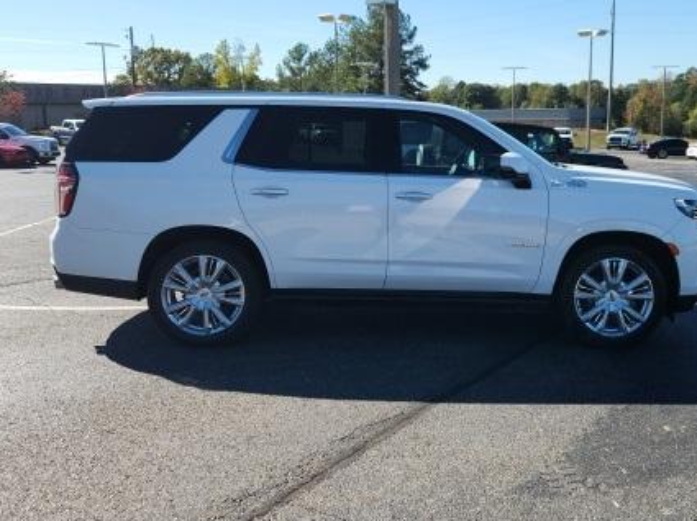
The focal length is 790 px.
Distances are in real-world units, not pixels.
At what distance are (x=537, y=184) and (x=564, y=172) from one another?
0.93 ft

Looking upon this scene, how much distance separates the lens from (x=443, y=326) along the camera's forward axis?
20.9 ft

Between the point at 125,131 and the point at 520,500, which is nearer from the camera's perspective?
the point at 520,500

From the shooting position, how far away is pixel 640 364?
5381 mm

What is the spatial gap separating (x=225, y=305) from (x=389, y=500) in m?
2.62

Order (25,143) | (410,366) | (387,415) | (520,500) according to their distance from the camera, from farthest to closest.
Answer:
(25,143) > (410,366) > (387,415) > (520,500)

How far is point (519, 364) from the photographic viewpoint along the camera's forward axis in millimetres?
5398

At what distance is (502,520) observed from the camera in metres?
3.36

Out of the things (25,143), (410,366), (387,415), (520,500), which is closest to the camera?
(520,500)

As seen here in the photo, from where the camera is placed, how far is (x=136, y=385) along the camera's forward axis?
511cm

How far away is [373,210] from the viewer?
18.0 ft

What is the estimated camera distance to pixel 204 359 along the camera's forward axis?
5.61 meters

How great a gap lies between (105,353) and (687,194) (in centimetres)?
438

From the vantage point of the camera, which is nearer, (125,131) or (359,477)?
(359,477)

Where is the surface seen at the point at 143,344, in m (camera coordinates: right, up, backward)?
(-1.51, -0.62, -6.01)

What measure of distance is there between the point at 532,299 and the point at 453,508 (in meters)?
2.46

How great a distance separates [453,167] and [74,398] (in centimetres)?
290

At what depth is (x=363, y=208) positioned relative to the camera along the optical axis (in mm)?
5504

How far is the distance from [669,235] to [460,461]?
8.60 ft

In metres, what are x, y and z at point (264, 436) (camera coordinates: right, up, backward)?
(-0.44, -0.93, -4.26)

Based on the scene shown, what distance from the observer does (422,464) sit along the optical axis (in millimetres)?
3898

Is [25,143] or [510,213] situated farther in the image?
[25,143]

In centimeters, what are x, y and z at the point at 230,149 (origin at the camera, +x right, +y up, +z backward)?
(-84, 79, -567)
